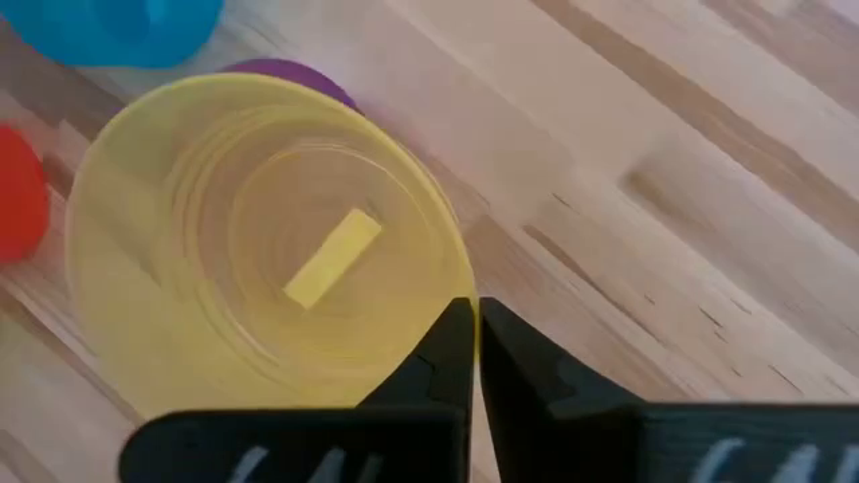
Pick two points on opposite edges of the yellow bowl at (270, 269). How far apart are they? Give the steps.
Physical size ≈ 13.2 cm
Edges: (67, 250), (457, 231)
Apparent size = √((457 − 67)² + (250 − 231)²) = 390 px
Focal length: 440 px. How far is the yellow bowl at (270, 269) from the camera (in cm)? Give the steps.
Depth = focal length × physical size / apparent size = 440 × 13.2 / 390 = 14.9 cm
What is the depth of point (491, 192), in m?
0.229
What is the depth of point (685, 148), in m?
0.208
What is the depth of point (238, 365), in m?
0.157
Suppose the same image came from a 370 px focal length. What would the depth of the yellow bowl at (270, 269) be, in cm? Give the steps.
Depth = focal length × physical size / apparent size = 370 × 13.2 / 390 = 12.5 cm
